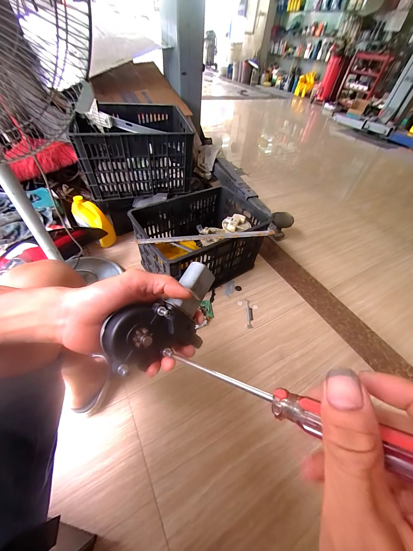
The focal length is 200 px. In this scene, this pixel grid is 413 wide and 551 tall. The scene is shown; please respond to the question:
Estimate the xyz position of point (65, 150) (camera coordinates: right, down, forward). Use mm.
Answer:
(-712, -628, 1032)

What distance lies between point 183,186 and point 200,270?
2.908 feet

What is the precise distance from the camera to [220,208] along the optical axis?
1.074 meters

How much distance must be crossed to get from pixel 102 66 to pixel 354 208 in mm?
1800

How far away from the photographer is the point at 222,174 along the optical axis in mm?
1547

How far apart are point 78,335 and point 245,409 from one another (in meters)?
0.605

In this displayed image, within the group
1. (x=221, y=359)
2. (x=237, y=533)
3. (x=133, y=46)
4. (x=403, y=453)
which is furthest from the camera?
(x=133, y=46)

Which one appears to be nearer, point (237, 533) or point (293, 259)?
point (237, 533)

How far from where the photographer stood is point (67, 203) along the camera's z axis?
106.7 cm

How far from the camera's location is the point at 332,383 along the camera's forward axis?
0.360ft

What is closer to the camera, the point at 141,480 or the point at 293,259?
the point at 141,480

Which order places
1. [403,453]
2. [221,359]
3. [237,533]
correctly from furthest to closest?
[221,359] → [237,533] → [403,453]

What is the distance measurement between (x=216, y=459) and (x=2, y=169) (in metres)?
0.905

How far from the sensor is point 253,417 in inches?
24.36

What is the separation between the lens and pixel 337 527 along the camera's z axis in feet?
0.282

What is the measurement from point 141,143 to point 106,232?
0.407 metres

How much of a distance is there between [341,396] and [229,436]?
0.631 metres

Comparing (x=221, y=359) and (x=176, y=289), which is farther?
(x=221, y=359)

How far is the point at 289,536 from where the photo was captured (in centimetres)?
47.7

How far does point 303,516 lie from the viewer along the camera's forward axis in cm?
49.6

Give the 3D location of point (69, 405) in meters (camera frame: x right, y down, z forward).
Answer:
(-0.370, 0.350, 0.551)

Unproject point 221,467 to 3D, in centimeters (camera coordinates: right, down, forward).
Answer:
(3.9, 51.7, 55.1)

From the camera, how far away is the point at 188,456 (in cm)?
56.0
